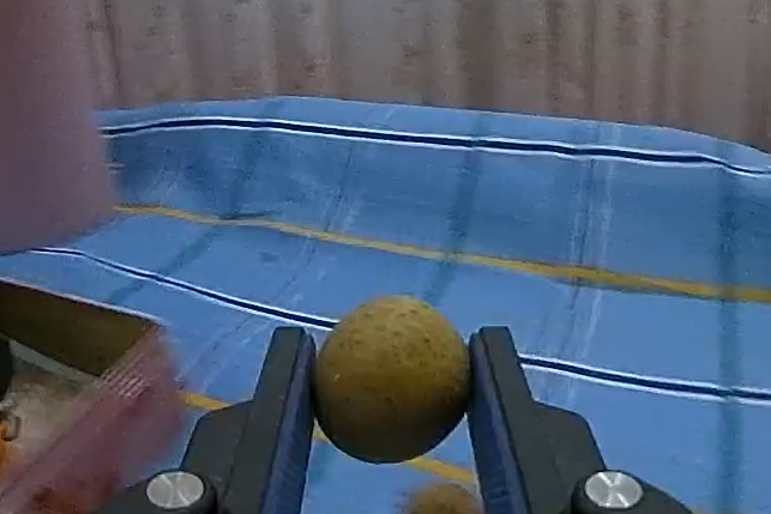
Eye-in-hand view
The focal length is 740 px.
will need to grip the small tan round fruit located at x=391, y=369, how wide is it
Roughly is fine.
3 cm
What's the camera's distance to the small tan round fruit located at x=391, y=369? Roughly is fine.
11 cm
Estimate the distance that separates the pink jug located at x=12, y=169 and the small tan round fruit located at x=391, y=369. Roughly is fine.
42 cm
